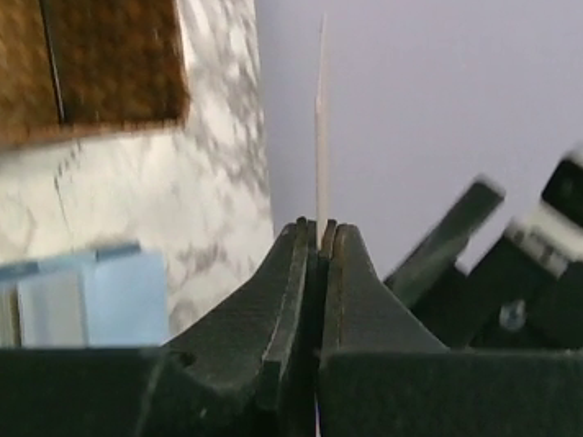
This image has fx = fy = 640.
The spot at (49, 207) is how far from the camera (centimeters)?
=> Approximately 35.1cm.
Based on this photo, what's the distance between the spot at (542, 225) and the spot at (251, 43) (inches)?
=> Approximately 17.6in.
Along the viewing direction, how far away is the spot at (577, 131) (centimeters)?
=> Approximately 68.9cm.
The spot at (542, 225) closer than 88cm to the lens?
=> Yes.
